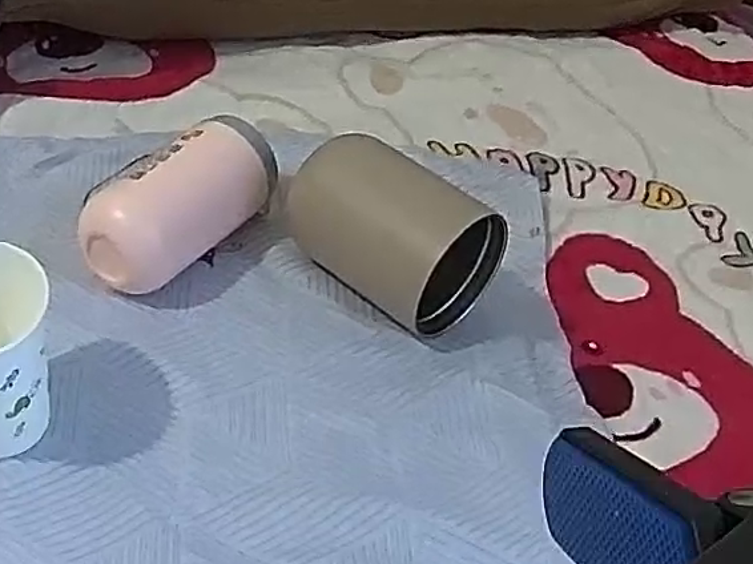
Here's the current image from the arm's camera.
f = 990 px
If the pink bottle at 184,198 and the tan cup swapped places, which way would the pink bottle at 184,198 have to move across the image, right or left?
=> right
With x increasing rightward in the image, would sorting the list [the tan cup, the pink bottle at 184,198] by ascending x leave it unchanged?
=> no
